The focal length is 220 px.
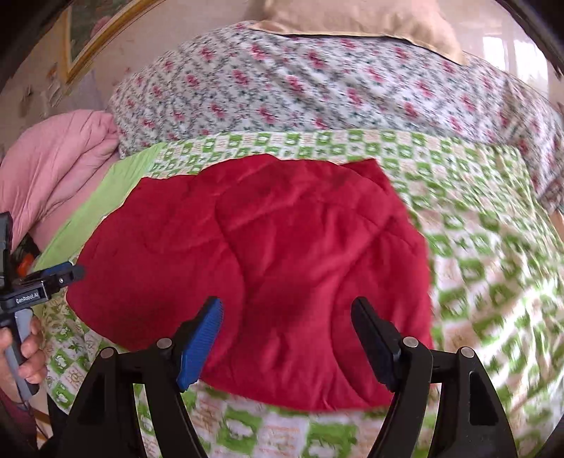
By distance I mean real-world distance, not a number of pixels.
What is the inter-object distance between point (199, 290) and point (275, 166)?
0.198 meters

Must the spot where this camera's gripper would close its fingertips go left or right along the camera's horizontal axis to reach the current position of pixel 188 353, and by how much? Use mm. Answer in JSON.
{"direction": "left", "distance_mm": 36}

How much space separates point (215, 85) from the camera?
1.486ft

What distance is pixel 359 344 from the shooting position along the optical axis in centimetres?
12.6

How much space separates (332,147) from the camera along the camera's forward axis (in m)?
0.470

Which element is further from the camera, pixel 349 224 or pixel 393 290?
pixel 349 224

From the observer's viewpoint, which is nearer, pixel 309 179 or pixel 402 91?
pixel 309 179

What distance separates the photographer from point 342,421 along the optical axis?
126 mm

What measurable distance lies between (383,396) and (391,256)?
0.361ft

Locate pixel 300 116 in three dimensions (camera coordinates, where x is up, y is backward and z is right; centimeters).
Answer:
(32.5, -49.5, 3.8)

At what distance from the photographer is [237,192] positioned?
24.7 cm

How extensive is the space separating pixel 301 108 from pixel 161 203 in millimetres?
417

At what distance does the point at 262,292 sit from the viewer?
0.155m

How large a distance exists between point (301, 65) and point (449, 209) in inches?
17.80

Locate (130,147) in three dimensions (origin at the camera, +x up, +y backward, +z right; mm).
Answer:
(363, -617, -599)

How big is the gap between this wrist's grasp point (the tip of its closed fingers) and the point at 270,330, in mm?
27

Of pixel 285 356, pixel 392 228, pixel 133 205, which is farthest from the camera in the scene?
pixel 133 205

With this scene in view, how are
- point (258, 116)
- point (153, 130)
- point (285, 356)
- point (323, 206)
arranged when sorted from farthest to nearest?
point (153, 130) → point (258, 116) → point (323, 206) → point (285, 356)

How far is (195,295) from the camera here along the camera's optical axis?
6.19 inches

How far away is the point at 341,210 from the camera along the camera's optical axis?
0.207 meters

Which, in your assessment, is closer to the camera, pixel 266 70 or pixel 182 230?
pixel 182 230

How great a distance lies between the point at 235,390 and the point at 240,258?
10.7cm

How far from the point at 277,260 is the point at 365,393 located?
0.120 meters

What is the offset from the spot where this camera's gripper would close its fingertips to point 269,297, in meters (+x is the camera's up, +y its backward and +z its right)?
(-0.004, -0.022, -0.013)

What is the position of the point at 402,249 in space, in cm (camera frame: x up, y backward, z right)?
(-0.7, -16.5, 9.9)

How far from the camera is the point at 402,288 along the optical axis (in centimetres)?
14.2

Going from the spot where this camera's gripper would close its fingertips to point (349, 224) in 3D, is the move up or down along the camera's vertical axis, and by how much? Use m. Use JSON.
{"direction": "up", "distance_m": 0.051}
